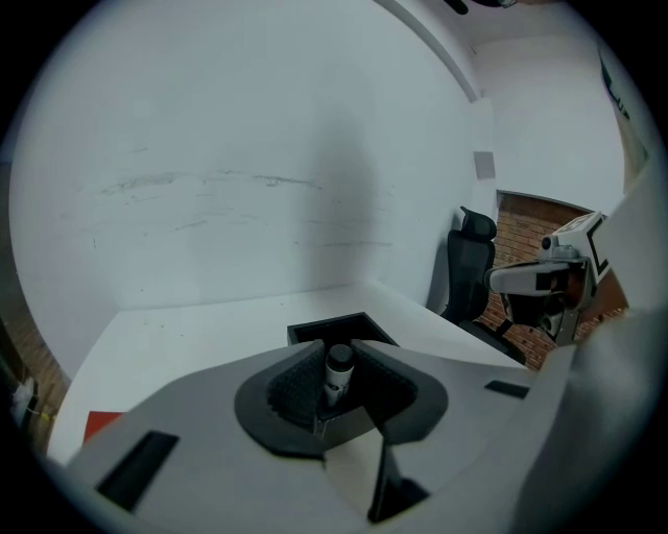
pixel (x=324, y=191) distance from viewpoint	0.374 m
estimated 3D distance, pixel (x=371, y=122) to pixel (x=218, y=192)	0.453 m
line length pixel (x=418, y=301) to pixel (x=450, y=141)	0.910 m
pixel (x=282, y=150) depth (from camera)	0.294 m
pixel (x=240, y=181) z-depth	0.276 m
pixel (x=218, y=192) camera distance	0.261 m
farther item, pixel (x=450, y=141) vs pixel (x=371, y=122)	pixel (x=450, y=141)
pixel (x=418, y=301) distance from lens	0.838 m
